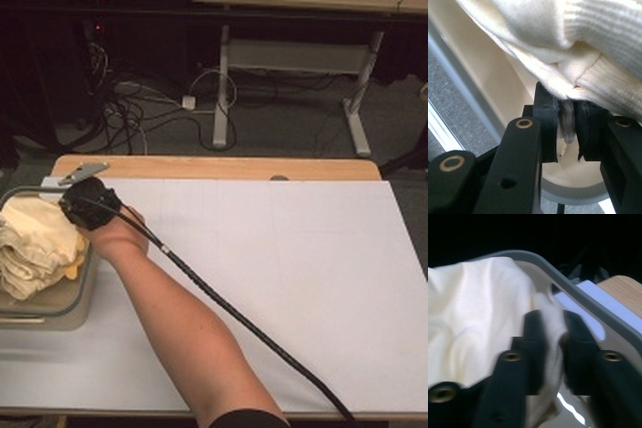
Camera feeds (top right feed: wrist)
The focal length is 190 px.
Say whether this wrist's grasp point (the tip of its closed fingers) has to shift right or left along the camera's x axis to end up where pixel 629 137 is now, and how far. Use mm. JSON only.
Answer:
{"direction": "right", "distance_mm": 20}

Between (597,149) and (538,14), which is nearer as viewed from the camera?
(538,14)

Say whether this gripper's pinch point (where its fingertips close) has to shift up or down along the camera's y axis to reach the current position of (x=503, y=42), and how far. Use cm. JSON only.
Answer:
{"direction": "up", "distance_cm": 2.7}

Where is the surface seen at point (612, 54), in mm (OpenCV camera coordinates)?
(28, -19, 67)

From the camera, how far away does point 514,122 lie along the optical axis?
8.2 cm

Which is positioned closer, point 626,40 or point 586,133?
point 626,40

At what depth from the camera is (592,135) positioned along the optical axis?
8.8cm

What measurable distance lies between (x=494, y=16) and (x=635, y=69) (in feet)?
0.219

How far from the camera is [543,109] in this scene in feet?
0.283

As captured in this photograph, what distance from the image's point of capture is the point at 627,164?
0.060 m

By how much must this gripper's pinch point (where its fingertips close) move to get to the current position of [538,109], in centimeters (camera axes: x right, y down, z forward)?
(-1.3, 0.6, -2.0)

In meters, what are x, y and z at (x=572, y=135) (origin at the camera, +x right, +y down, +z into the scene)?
(0.021, 0.016, 0.104)

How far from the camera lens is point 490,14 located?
0.304 ft

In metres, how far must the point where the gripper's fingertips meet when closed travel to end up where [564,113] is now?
0.010

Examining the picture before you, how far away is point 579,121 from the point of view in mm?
96

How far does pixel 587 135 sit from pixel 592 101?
0.016 meters

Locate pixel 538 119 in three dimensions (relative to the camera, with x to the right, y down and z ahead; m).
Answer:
(0.002, 0.005, 0.087)

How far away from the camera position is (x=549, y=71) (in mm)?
90

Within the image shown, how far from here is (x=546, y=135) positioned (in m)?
0.089

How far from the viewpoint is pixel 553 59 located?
0.275ft

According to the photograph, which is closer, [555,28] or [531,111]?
[555,28]

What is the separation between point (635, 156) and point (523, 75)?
0.166m

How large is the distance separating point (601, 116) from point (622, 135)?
0.016m
